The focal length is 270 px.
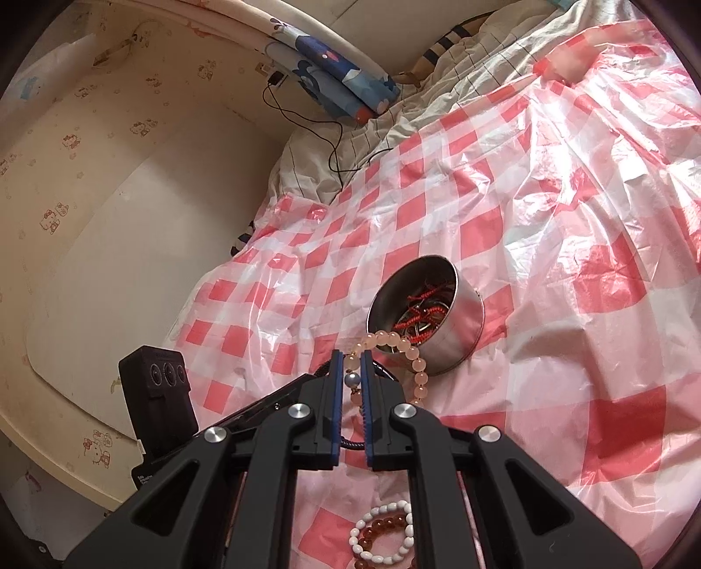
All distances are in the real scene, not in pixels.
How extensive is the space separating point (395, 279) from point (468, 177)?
18.6 centimetres

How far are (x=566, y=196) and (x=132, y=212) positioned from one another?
106.1cm

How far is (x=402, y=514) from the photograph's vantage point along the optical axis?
15.1 centimetres

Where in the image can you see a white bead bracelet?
(405, 541)

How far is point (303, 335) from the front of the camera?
40.8 centimetres

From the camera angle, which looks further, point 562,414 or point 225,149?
point 225,149

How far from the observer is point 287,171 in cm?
76.2

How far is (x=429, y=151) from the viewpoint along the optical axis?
0.429 metres

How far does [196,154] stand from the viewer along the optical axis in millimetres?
826

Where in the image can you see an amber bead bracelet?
(386,525)

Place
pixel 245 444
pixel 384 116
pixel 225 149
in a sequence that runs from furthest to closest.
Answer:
pixel 225 149 > pixel 384 116 > pixel 245 444

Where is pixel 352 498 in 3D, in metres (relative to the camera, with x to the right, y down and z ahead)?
(0.001, 0.186, 0.194)

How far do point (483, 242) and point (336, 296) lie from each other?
0.224 meters

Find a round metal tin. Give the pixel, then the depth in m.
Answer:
[456, 342], 0.193 m

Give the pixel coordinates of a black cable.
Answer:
[333,139]

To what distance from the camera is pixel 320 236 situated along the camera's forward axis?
2.033ft

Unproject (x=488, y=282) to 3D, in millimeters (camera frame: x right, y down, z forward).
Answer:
(121, -10, 217)

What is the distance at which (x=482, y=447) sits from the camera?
5.7cm

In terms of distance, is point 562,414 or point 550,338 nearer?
point 562,414

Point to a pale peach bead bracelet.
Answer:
(414, 366)

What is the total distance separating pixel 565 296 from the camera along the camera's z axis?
0.446 ft

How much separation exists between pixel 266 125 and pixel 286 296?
95.8 cm
